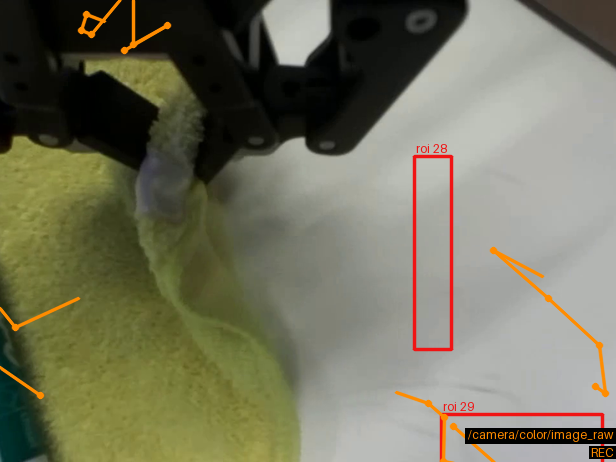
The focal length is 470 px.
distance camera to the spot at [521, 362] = 17 cm
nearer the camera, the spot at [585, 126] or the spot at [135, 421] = The spot at [135, 421]
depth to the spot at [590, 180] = 19 cm
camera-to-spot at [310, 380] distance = 16 cm
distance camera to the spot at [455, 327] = 17 cm
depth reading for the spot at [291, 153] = 19 cm
